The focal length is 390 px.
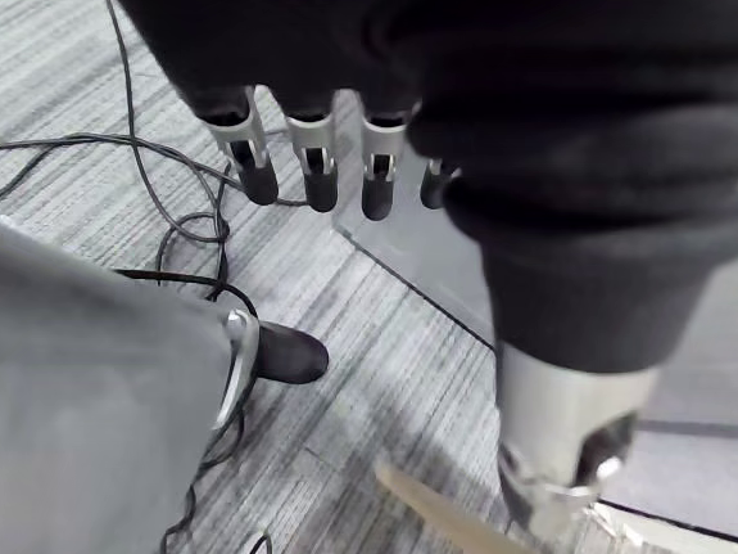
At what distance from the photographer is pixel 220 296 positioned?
49.4 cm

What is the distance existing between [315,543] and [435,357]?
0.901 feet

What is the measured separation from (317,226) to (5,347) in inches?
16.91

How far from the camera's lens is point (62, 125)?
1.601ft

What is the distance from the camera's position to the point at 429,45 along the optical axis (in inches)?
1.88

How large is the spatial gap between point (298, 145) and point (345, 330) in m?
0.413

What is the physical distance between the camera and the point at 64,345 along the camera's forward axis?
0.536ft

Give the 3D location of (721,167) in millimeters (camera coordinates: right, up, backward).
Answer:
(39, 12, -42)

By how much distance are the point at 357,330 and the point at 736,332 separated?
1.265 feet

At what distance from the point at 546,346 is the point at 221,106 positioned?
9.6 centimetres

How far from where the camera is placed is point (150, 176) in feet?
1.650

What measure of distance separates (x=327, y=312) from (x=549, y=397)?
471 mm

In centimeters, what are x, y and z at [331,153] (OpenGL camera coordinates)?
(-1.5, 4.9, -15.5)

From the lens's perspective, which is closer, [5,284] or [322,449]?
[5,284]

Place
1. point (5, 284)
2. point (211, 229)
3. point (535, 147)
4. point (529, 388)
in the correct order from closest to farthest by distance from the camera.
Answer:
point (535, 147), point (529, 388), point (5, 284), point (211, 229)

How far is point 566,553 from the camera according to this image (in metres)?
0.555

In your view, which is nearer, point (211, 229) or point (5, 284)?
point (5, 284)

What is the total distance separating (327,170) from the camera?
166mm

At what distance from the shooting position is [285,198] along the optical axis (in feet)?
1.810

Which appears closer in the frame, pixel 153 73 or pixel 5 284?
pixel 5 284

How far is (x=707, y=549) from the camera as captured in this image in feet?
1.368

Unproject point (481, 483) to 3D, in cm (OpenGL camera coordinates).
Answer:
(15.7, -28.7, -53.9)

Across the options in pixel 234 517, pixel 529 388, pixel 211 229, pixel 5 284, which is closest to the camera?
pixel 529 388
